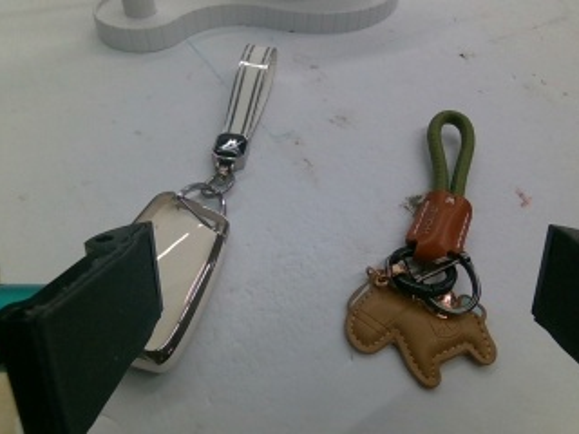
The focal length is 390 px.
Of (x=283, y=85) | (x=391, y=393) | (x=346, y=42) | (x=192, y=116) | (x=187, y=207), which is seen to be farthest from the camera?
(x=346, y=42)

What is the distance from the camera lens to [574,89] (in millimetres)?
264

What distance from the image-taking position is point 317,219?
0.602 ft

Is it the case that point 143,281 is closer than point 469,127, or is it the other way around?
point 143,281

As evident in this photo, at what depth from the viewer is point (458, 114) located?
0.714 ft

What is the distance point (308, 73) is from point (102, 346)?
223 millimetres

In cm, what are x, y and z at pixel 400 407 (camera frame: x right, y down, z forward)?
(3.9, 6.7, 13.6)

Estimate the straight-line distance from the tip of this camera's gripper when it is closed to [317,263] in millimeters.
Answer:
58

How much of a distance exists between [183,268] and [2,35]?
9.07 inches

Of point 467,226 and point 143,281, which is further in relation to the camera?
point 467,226

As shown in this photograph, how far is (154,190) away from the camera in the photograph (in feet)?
0.62

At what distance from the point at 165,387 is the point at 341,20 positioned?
262 mm

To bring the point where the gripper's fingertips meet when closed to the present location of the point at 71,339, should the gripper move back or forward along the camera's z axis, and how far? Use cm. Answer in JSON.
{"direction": "back", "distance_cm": 5.1}

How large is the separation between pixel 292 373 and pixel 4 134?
0.19 meters

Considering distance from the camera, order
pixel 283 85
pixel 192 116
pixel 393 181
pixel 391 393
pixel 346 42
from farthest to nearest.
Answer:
pixel 346 42 > pixel 283 85 > pixel 192 116 > pixel 393 181 > pixel 391 393

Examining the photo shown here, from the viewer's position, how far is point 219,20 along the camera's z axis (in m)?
0.28

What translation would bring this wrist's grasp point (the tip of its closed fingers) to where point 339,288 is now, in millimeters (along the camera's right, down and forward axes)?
(6, 22, 50)

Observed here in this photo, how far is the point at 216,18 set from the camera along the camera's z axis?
279mm

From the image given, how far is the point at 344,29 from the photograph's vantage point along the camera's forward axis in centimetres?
28.8

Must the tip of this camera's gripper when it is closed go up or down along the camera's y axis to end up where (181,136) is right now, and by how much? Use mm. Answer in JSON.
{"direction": "up", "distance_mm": 50}

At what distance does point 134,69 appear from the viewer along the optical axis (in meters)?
0.25

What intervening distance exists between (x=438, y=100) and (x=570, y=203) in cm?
9.8

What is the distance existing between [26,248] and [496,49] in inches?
12.84

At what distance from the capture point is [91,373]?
67 millimetres

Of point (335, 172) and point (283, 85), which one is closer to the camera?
point (335, 172)

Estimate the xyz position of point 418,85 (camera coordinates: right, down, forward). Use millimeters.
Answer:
(85, -86, 254)

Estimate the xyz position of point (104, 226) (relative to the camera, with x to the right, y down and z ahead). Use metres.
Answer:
(-0.081, 0.004, 0.175)
